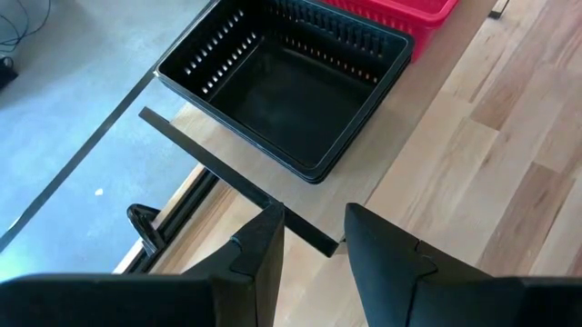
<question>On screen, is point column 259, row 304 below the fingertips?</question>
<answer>Yep.</answer>
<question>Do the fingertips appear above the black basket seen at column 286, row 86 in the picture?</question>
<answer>Nope.</answer>
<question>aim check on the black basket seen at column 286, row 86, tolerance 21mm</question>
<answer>Nope.</answer>
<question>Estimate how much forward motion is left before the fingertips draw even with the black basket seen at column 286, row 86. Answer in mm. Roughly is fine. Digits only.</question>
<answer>175</answer>
